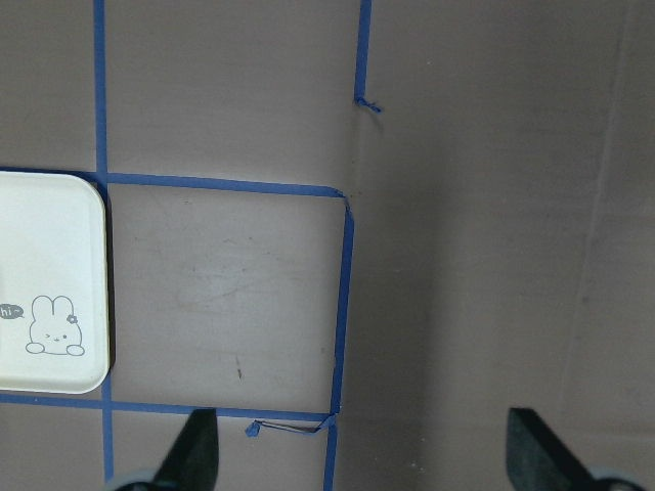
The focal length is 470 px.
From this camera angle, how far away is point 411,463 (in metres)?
0.519

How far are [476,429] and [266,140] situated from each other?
375 mm

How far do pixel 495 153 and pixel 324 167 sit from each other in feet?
0.539

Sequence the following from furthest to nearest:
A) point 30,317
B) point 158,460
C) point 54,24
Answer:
point 158,460 → point 30,317 → point 54,24

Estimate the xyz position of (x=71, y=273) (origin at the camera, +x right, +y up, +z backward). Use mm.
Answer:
(-261, -29, -473)

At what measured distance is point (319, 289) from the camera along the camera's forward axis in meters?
0.479

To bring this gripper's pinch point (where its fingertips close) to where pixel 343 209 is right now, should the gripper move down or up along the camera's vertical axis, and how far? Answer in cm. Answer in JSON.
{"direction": "up", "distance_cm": 9.3}

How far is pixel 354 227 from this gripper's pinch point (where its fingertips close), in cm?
31.6

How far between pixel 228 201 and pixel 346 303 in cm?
15.6

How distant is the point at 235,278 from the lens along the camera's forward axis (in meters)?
0.476

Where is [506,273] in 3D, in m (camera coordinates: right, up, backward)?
(0.176, -0.029, -0.477)

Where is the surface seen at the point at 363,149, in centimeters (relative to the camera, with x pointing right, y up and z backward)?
(3.0, 9.1, -45.2)

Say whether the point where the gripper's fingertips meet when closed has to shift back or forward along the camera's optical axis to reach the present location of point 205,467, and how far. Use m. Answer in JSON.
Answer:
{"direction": "back", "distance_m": 0.030}

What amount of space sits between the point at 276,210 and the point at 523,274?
0.839ft

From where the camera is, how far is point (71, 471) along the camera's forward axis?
0.517m

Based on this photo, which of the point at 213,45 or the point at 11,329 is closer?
the point at 213,45

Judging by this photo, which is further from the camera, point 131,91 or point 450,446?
point 450,446

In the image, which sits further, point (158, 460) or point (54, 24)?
point (158, 460)

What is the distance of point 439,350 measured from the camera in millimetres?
493

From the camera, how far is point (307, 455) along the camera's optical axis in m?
0.515

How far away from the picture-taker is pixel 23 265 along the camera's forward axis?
1.545 ft

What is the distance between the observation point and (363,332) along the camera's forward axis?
0.488m

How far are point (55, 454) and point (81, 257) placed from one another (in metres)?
0.227

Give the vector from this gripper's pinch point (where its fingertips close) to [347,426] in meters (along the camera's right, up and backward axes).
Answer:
(0.005, -0.136, -0.348)

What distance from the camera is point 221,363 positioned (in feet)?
1.621

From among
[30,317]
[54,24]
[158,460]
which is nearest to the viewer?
[54,24]

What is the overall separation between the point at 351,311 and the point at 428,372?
106 millimetres
